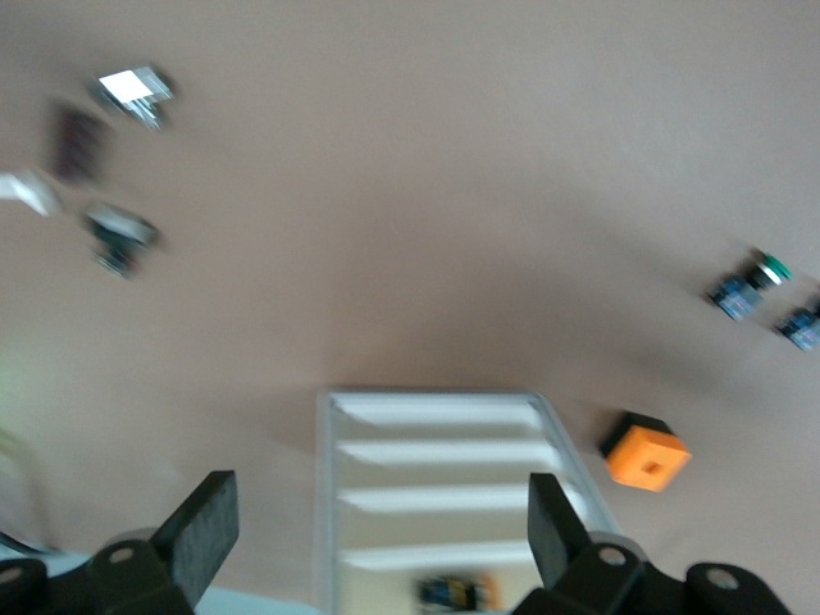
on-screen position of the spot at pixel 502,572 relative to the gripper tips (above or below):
Below.
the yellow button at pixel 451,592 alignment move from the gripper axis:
0.044 meters to the right, 0.218 meters down.
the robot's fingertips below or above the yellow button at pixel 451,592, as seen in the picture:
Above.
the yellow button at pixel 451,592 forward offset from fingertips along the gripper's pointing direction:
0.269 meters.
